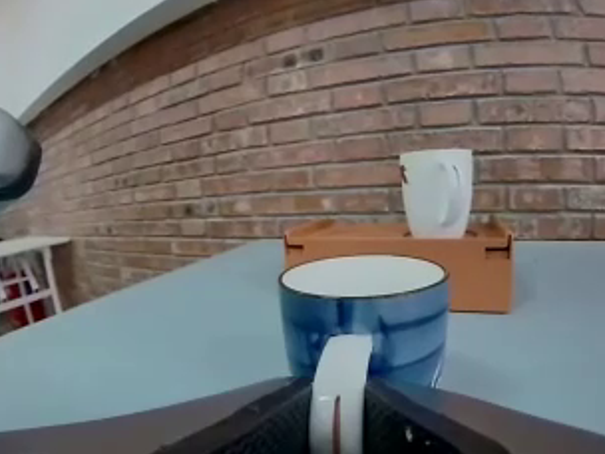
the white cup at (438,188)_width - 7 cm
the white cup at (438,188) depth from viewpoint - 27 cm
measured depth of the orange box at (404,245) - 28 cm
